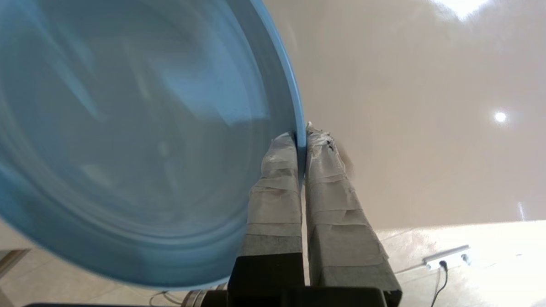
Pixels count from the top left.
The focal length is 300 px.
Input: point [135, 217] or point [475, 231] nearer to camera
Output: point [135, 217]
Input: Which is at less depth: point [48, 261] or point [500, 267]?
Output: point [500, 267]
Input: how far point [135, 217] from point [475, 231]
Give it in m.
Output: 1.57
